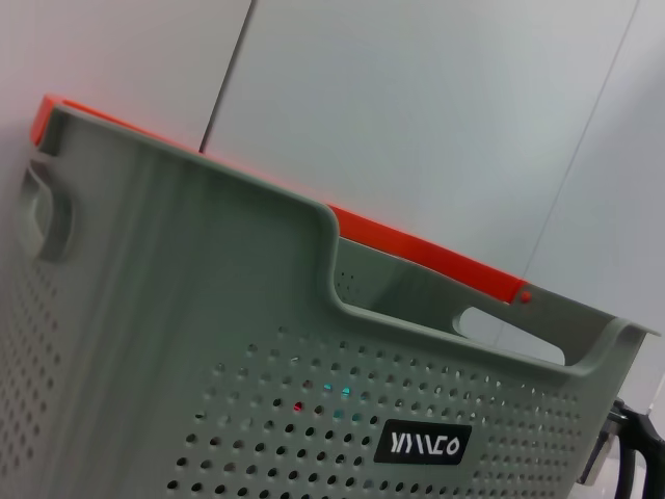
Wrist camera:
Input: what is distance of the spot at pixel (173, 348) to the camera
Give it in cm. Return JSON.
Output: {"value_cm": 24.2}
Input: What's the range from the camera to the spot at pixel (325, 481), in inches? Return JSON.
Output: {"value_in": 11.3}
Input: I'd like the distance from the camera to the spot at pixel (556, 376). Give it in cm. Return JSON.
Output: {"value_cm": 35.2}
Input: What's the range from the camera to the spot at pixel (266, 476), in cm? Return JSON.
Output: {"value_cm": 27.3}
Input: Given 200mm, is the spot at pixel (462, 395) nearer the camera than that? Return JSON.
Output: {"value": false}
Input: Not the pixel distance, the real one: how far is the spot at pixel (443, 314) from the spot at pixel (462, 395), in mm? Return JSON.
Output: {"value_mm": 250}
